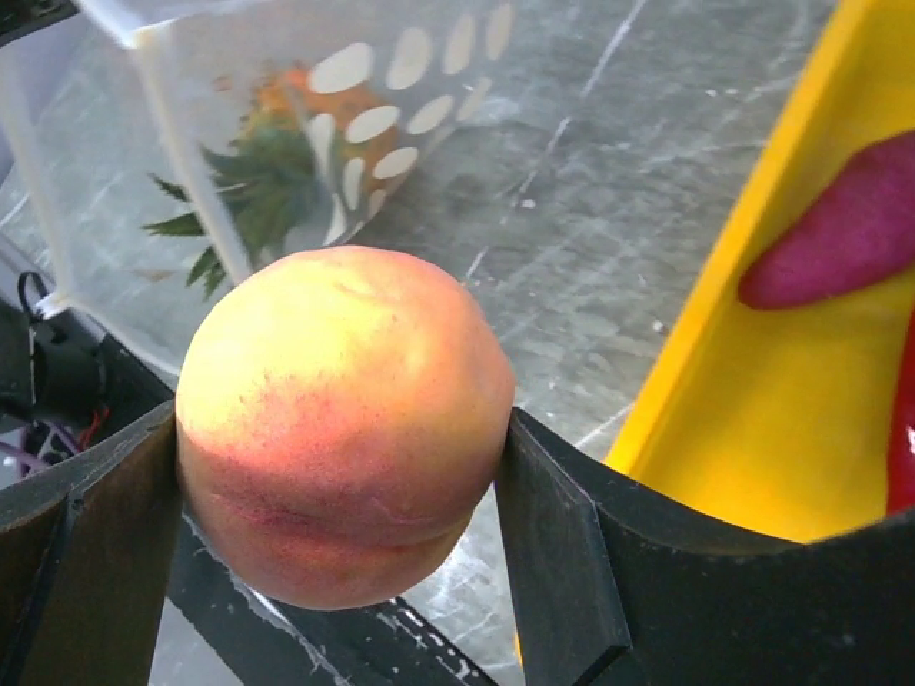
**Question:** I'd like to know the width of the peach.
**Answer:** 2.5 inches

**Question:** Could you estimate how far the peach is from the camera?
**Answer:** 4.3 inches

